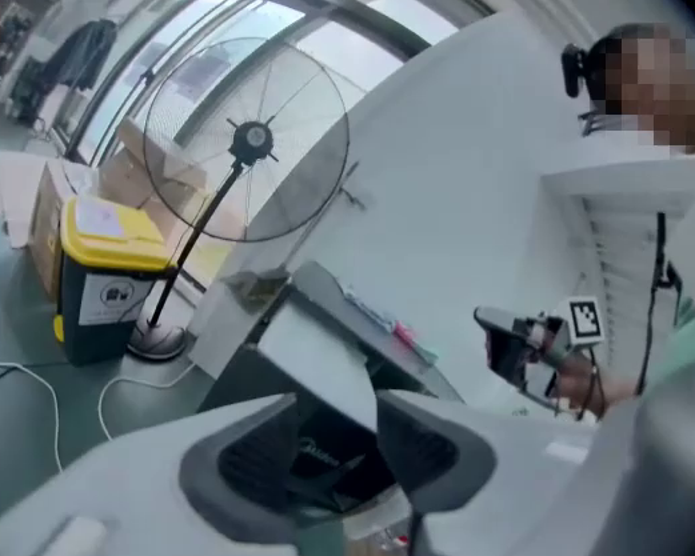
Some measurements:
Less than 41 cm between the lens and the surface at x=236, y=286? Answer in JSON.
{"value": false}

ok so the surface at x=363, y=254 and the surface at x=259, y=300, which one is further away from the camera in this shot
Answer in JSON.
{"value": "surface at x=363, y=254"}

Estimate the true distance between the surface at x=492, y=194 and the surface at x=259, y=298. [centimeters] Answer in JSON.
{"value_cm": 146.0}

For this photo, is the surface at x=187, y=275 or the surface at x=259, y=298 closer to the camera? Answer in JSON.
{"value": "surface at x=259, y=298"}

Report the depth value at the surface at x=492, y=194. [centimeters] Answer in JSON.
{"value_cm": 109.4}

